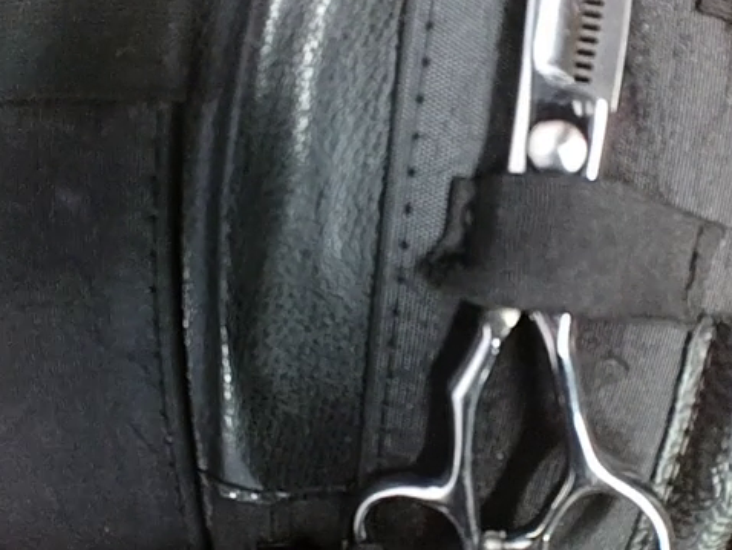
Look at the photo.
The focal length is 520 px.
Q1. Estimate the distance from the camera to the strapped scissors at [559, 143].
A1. ~0.065 m

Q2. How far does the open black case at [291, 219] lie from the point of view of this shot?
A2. ~0.074 m

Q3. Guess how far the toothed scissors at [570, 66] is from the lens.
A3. ~0.063 m

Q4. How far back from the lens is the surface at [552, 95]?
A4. ~0.064 m

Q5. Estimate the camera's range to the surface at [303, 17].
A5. ~0.066 m

